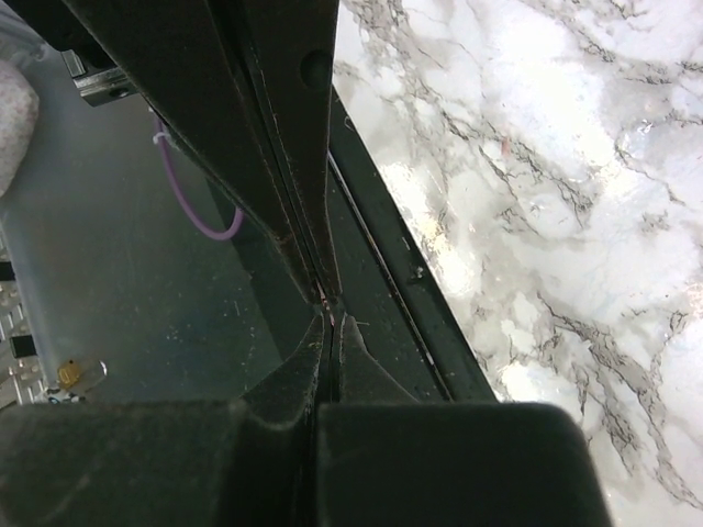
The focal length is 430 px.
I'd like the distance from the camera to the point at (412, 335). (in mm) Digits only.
341

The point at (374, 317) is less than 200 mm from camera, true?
no

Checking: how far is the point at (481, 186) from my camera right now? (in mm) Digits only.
313

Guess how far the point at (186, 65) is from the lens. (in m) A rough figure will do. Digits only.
0.08

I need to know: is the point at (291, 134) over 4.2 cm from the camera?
yes

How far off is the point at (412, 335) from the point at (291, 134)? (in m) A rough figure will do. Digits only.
0.26

